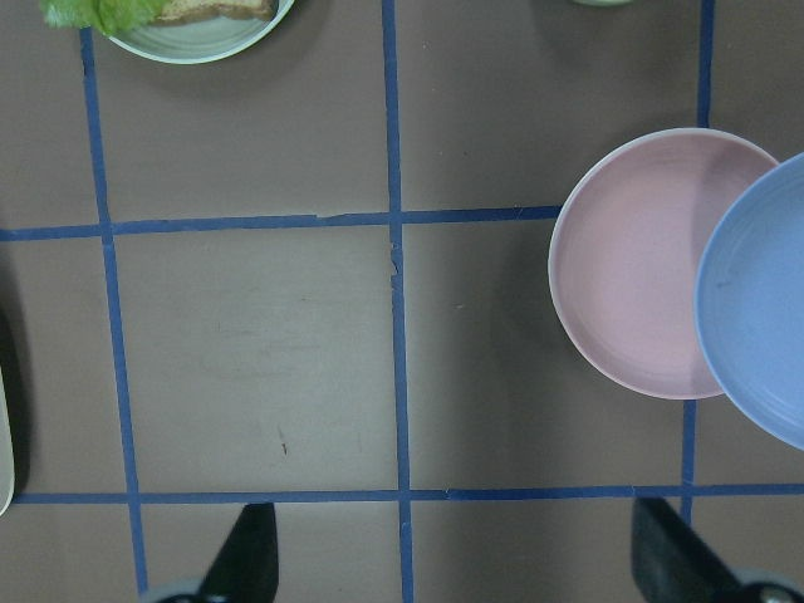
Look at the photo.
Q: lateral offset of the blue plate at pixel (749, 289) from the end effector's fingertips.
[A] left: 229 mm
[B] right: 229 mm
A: [B] right: 229 mm
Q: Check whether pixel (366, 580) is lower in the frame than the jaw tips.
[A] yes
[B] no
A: [A] yes
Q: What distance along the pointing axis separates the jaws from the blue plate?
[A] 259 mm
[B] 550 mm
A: [A] 259 mm
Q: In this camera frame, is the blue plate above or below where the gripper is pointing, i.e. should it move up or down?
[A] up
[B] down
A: [A] up
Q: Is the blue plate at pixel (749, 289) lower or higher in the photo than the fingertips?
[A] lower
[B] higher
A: [B] higher
